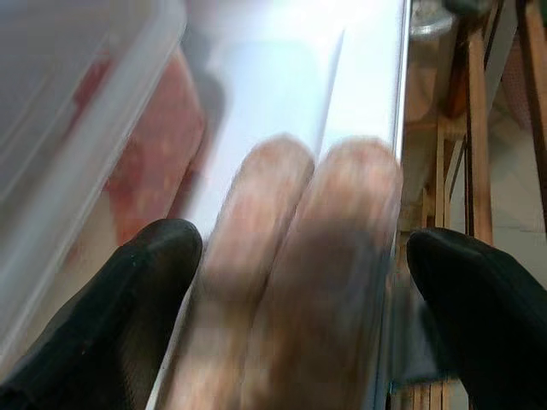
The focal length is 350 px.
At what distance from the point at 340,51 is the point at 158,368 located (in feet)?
0.550

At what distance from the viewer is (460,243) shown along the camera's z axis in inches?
3.09

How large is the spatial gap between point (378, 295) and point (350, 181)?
0.103ft

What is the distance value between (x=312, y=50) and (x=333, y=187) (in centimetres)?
12.3

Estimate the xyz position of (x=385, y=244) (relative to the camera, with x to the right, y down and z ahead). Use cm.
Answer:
(2.8, 1.0, 8.9)

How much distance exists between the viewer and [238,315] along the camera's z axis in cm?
8.1

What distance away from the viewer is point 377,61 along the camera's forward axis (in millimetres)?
172

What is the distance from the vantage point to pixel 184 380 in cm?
7.7

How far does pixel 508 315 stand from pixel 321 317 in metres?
0.034

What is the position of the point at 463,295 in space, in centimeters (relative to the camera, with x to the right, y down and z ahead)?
(4.0, 1.9, 7.3)

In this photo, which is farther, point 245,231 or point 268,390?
point 245,231

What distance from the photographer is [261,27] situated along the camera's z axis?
0.201 metres

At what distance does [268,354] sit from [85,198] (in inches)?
2.48

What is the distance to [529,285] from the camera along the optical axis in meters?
0.064

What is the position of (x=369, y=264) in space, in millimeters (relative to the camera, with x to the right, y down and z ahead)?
(21, 13, 79)

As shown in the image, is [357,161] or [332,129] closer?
[357,161]

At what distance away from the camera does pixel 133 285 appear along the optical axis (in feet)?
0.214

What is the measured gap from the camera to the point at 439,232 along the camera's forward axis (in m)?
0.088

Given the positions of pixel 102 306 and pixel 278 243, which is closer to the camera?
pixel 102 306

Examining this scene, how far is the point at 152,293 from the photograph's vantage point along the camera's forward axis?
7.1cm

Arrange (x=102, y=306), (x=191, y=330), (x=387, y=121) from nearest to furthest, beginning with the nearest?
(x=102, y=306)
(x=191, y=330)
(x=387, y=121)

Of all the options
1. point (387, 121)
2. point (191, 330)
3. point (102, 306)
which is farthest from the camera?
point (387, 121)

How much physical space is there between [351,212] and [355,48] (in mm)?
126
